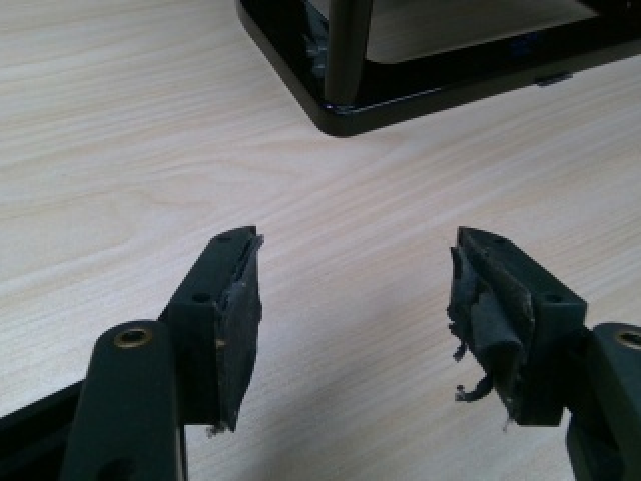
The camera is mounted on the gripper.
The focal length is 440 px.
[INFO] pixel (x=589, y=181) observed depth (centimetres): 19.5
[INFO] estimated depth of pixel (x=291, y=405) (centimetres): 13.0
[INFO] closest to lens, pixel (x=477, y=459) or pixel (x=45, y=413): pixel (x=45, y=413)
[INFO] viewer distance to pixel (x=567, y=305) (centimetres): 7.1
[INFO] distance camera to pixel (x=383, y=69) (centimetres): 21.6
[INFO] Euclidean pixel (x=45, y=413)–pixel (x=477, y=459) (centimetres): 11.1
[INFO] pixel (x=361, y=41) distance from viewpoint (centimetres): 17.3
